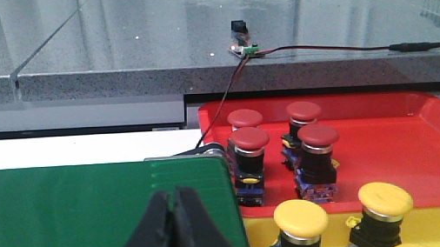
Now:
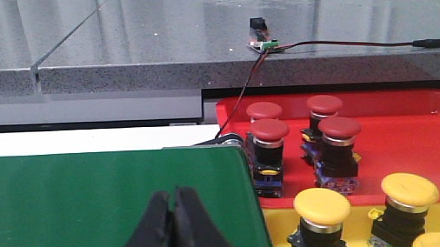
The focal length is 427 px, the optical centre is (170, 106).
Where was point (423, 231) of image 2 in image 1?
[398, 240]
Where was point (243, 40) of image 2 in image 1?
[225, 44]
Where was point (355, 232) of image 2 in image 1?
[333, 240]
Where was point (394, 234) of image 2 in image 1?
[371, 242]
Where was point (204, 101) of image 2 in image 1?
[187, 105]
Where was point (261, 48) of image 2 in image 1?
[242, 53]
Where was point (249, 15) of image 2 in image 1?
[230, 16]
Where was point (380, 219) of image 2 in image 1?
[357, 227]
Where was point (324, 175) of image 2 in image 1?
[304, 182]
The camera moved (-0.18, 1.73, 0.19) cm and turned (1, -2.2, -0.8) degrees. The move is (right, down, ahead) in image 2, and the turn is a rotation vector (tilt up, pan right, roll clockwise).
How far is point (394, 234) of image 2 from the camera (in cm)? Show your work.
In image 1: (371, 242)
Lens distortion: small
With the camera's turn undone = (371, 242) rotated by (-1, 2.2, 0.8) degrees = (391, 256)
Parallax in y = 256 - 234 = 22 px
Pixels from centre = 256 - 106 = 150 px
Depth = (focal length × move down - pixels from centre × move ahead) / parallax = (427 × 1.73 - 150 × 0.19) / 22 = (738.71 - 28.5) / 22 = 710.21 / 22 = 32.3 cm
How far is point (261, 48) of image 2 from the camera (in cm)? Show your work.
In image 1: (242, 53)
Lens distortion: small
With the camera's turn undone = (242, 53) rotated by (-1, 2.2, 0.8) degrees = (260, 61)
Parallax in y = 61 - 48 = 13 px
Pixels from centre = 61 - 106 = -45 px
Depth = (focal length × move down - pixels from centre × move ahead) / parallax = (427 × 1.73 - (-45) × 0.19) / 13 = (738.71 - (-8.55)) / 13 = 747.26 / 13 = 57.5 cm
